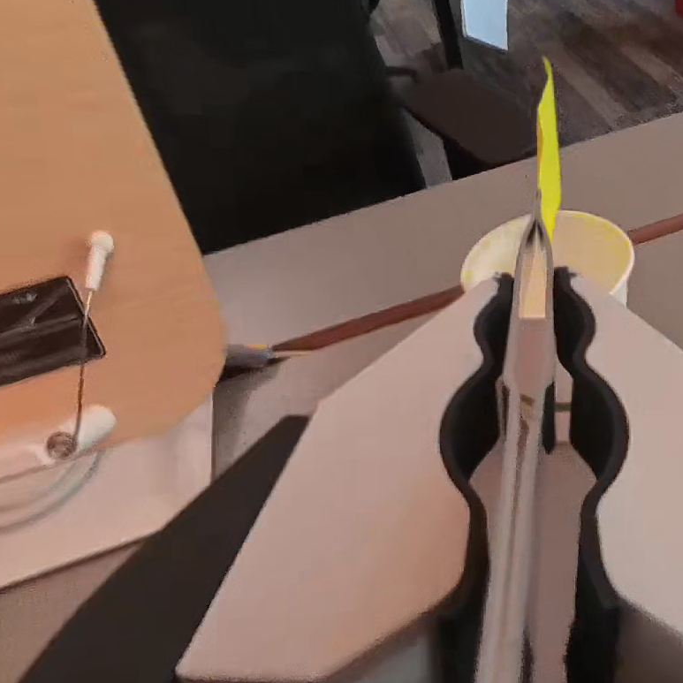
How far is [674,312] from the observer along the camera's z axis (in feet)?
1.44

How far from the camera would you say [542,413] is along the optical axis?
0.11 meters

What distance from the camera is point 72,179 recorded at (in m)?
0.35

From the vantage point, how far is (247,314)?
0.60m

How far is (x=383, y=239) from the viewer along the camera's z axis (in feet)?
2.03

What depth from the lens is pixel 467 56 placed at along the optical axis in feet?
8.86

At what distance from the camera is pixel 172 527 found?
0.09m
